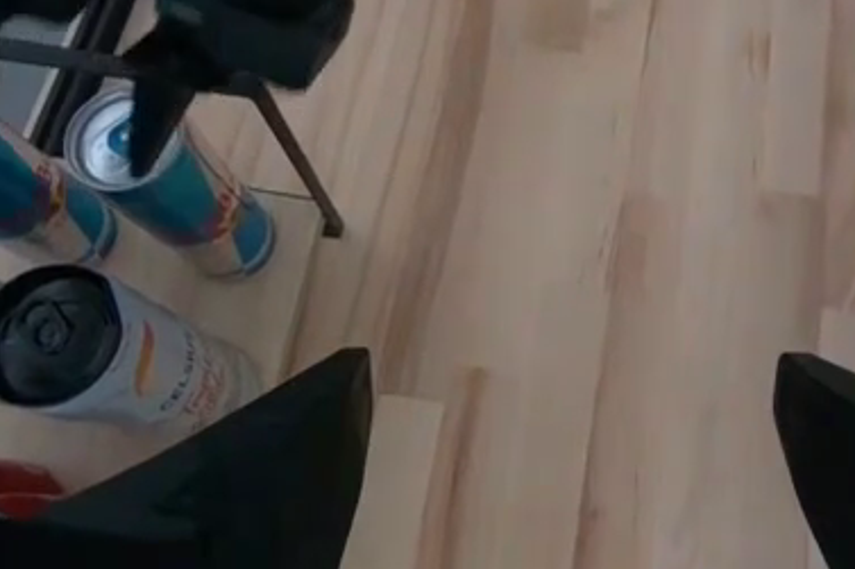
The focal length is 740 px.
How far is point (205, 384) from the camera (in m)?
0.342
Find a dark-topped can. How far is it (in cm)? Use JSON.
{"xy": [91, 357], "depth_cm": 26.7}
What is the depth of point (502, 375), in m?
0.469
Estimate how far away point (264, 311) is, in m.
0.432
